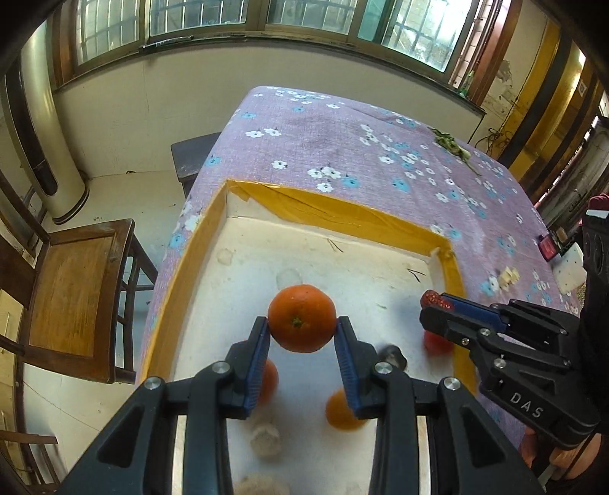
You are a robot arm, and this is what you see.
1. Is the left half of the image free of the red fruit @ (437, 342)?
yes
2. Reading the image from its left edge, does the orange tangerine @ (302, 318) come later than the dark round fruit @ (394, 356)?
no
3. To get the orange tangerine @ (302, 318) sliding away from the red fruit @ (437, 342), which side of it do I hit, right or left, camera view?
right
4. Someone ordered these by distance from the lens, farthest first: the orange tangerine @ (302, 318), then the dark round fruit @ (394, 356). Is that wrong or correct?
wrong
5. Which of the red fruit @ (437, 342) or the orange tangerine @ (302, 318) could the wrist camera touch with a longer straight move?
the red fruit
